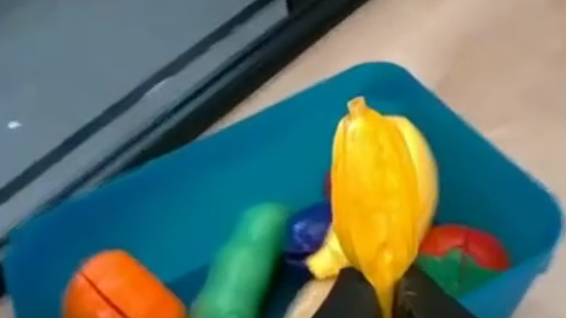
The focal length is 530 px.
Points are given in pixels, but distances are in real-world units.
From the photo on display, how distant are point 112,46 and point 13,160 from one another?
0.607 meters

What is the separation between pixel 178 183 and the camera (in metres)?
0.244

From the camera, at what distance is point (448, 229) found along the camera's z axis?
0.206 m

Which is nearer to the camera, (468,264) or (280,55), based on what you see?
(468,264)

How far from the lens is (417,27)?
38.0 centimetres

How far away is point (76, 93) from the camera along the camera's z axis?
77.71 inches

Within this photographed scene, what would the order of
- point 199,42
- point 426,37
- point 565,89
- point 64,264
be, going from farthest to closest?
point 199,42
point 426,37
point 565,89
point 64,264

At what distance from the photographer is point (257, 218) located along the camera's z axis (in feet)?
0.810

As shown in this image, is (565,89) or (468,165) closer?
(468,165)

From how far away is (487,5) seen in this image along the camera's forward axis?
0.380 meters

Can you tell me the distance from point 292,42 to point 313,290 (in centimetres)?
21.3

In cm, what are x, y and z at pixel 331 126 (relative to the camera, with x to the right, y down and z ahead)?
(2.4, -1.6, 26.1)

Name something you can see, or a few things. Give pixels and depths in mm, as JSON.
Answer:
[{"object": "tupperware", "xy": [499, 182], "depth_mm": 195}]

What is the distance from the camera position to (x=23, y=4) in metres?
2.561

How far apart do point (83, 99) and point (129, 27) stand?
43.6 cm

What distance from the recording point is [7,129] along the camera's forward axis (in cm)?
190.7

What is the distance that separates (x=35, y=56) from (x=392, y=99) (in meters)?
2.247

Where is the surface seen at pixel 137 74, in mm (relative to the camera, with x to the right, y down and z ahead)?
(-512, -295, 1979)
